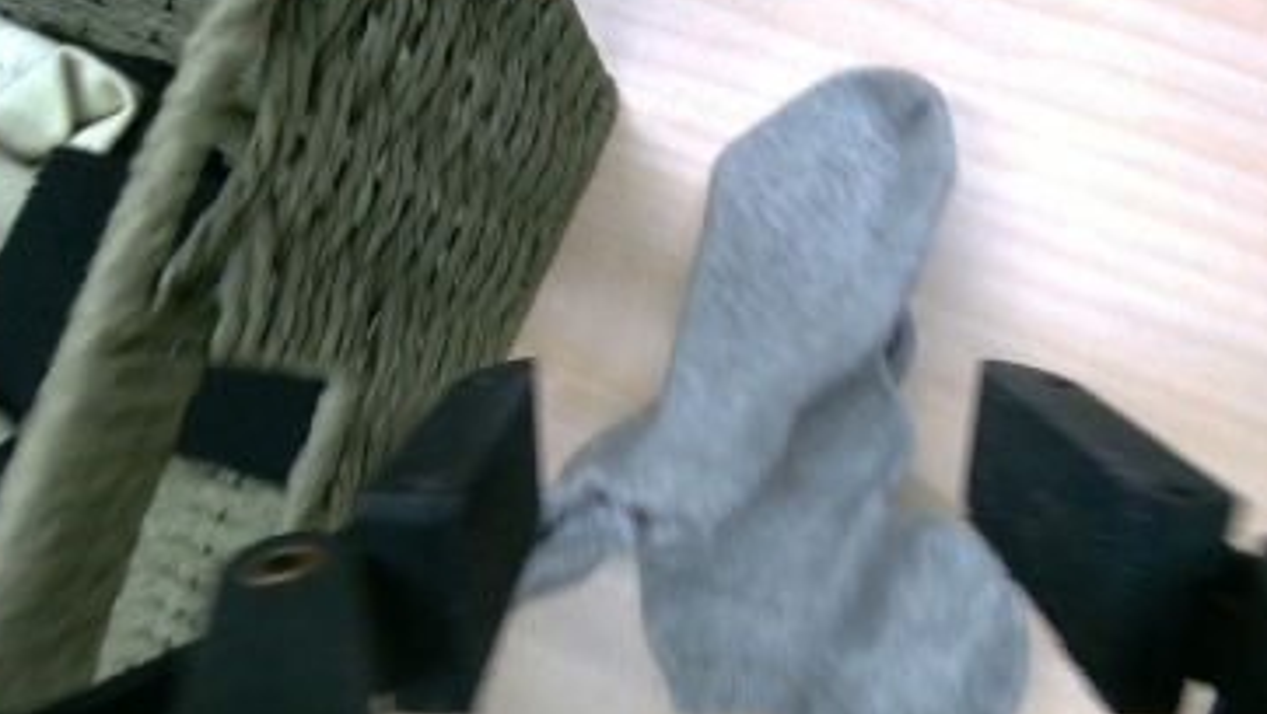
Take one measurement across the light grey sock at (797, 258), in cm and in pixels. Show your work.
Real size ≈ 12.9 cm
Edges: (651, 544), (893, 71)
Size in the image = √((893 - 651)² + (544 - 71)²) = 531 px
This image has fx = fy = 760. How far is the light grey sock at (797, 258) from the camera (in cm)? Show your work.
Depth = focal length × real size / size in the image = 760 × 12.9 / 531 = 18.5 cm
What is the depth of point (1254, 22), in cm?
18.2
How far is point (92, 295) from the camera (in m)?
0.09
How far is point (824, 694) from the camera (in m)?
0.18
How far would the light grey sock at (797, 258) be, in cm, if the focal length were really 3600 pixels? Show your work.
Depth = focal length × real size / size in the image = 3600 × 12.9 / 531 = 87.5 cm
